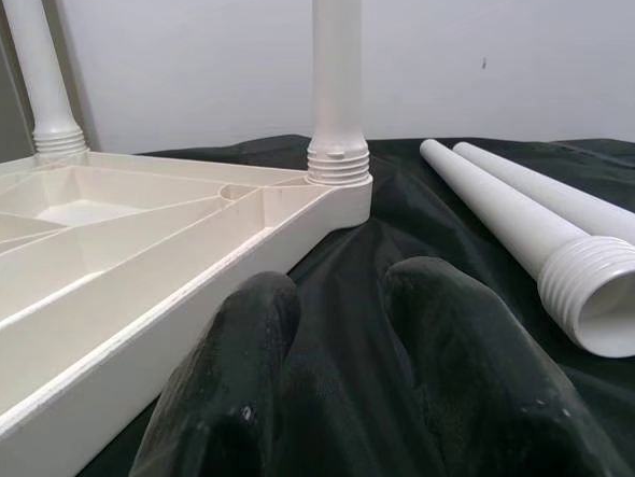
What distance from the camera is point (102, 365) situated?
132 mm

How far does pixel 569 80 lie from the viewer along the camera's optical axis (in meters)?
0.563

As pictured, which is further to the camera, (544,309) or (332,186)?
(332,186)

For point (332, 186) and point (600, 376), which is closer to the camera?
point (600, 376)

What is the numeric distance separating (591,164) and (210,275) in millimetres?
466

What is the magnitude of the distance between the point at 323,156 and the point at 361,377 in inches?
6.92

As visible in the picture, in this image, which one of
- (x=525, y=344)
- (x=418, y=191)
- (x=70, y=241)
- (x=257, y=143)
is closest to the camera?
(x=525, y=344)

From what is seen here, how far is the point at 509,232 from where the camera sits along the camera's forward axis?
25.0cm

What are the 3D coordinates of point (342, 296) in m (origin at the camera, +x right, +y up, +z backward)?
(0.013, -0.030, -0.224)

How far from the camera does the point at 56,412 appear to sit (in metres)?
0.119

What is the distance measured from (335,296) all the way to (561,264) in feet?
0.340

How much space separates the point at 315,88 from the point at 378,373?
0.672 feet

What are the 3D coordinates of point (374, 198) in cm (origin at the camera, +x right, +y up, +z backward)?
(4.7, 3.4, -36.8)

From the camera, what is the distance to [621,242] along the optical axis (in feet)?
0.581

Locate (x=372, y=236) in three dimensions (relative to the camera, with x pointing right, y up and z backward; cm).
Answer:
(3.8, 0.1, -30.0)

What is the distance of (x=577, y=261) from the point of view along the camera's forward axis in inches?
6.99

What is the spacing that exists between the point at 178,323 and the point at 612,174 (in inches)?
17.85

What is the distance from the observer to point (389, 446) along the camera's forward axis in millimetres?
134

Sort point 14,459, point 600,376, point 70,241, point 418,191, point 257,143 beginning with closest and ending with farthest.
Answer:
point 14,459 → point 600,376 → point 70,241 → point 418,191 → point 257,143

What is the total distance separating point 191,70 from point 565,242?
0.480 metres

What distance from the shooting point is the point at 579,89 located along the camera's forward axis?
56.6 centimetres

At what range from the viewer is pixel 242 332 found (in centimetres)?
6.9

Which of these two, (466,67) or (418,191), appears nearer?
(418,191)
